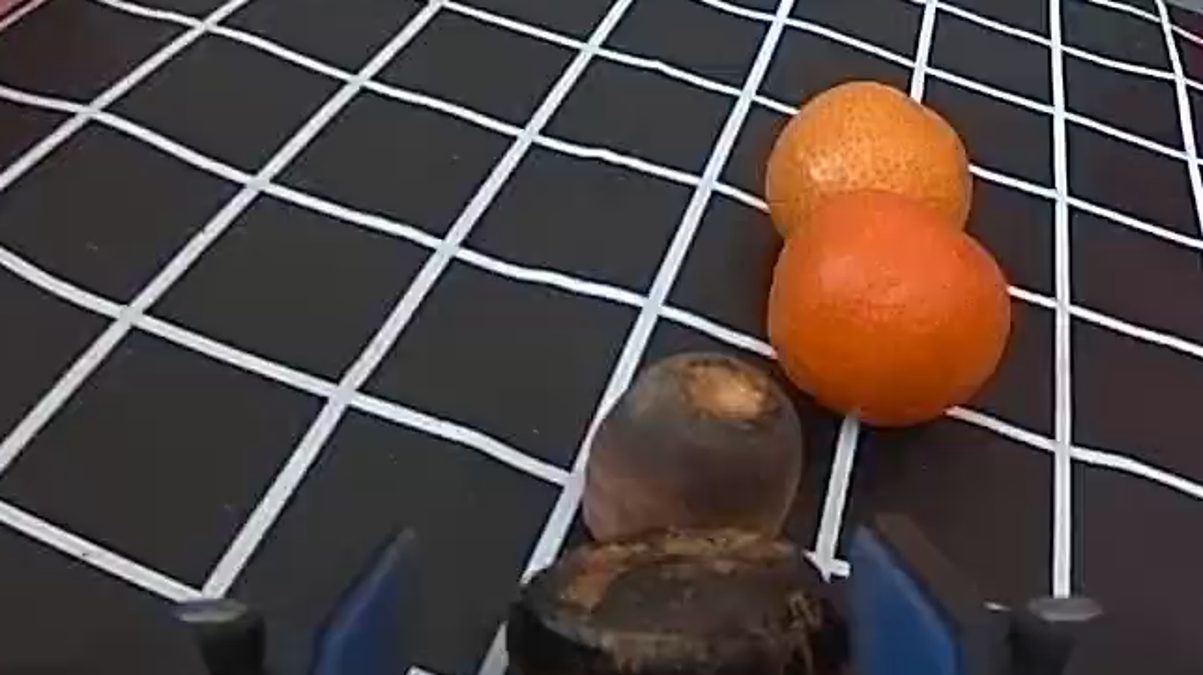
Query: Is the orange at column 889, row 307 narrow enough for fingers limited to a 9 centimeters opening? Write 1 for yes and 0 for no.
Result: 1
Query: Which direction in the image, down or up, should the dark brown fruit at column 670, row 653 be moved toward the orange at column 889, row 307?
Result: up
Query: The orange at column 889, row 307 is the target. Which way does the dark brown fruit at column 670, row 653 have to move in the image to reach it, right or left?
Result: right
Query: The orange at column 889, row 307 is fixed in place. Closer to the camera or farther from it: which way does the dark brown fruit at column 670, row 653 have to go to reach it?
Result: farther
